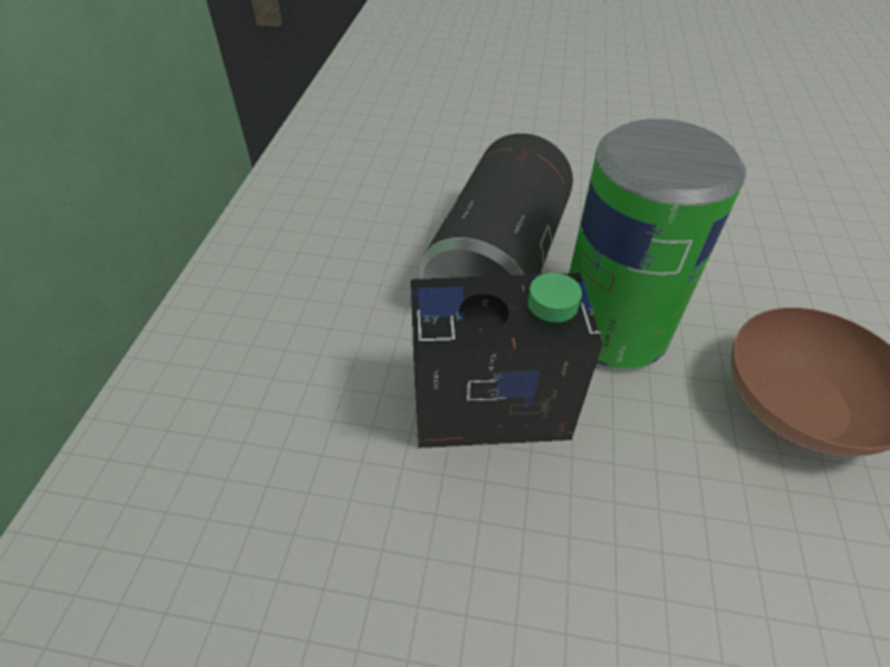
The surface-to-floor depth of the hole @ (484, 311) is 0.7 centimetres.
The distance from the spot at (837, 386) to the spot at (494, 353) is 21.0 centimetres.
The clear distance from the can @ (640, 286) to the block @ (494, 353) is 1.7 centimetres.
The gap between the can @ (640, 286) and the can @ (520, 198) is 1.6 centimetres.
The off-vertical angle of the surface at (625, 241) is 0 degrees.
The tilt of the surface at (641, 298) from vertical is 0 degrees.
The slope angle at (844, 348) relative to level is 54 degrees.
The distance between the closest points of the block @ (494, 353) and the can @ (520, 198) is 2.4 centimetres.
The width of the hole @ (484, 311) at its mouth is 2.2 centimetres.
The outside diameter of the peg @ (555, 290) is 2.2 centimetres.
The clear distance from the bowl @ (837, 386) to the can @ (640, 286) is 2.8 centimetres.
